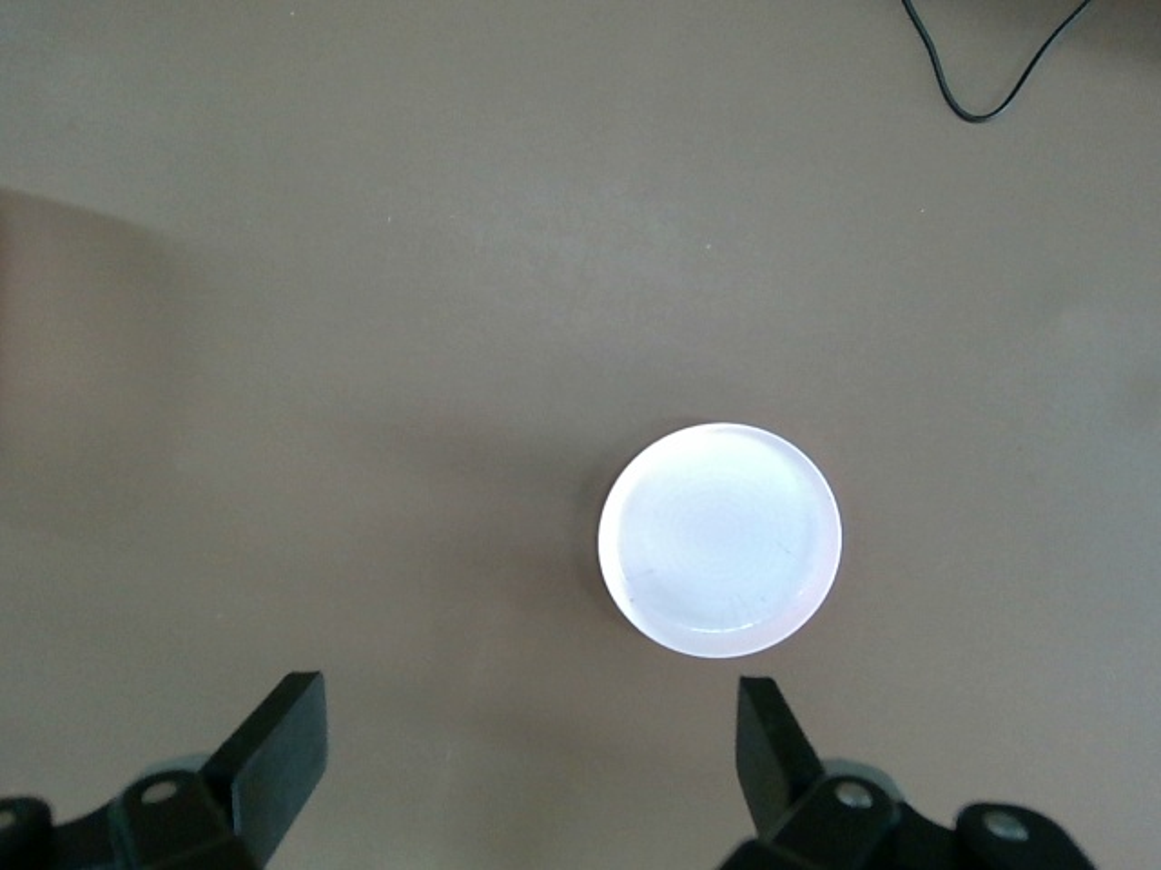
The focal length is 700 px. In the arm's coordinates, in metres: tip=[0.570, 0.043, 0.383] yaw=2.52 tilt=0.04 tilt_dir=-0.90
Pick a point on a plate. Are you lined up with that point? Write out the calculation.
Plate: at (721, 541)
Going straight down, the gripper lands at: (583, 461)
Error right in the image: about 0.107 m
Error up in the image: about -0.064 m
Image right, in the arm's axes = (cos(yaw), sin(yaw)) = (cos(2.52), sin(2.52)) = (-0.813, 0.582)
Image up, in the arm's axes = (-sin(yaw), cos(yaw)) = (-0.582, -0.813)
Move = error right * image right + error up * image up = 0.107 * (-0.813, 0.582) + (-0.064) * (-0.582, -0.813) = (-0.050, 0.114) m
Target = tip + move = (0.570, 0.043) + (-0.050, 0.114) = (0.520, 0.157) m
Distance to move = sqrt((-0.050)^2 + 0.114^2) = 0.124 m
Lined up (within 0.02 m)? 0.124 >= 0.02, so no
